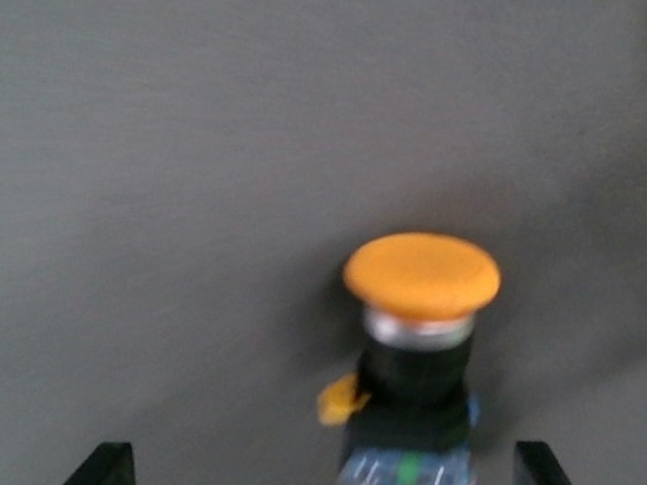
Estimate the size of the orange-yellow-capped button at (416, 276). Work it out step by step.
Physical size ≈ 4.1 cm
Opposite edges: (345, 276), (499, 276)
Apparent size = 499 − 345 = 154 px
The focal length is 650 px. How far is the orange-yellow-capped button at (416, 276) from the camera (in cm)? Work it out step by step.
Distance = focal length × physical size / apparent size = 650 × 4.1 / 154 = 17.3 cm
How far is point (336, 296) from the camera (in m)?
0.196
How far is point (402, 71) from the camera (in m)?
0.174
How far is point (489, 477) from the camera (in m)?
0.214
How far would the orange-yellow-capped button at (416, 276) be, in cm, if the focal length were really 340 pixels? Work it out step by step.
Distance = focal length × physical size / apparent size = 340 × 4.1 / 154 = 9.1 cm
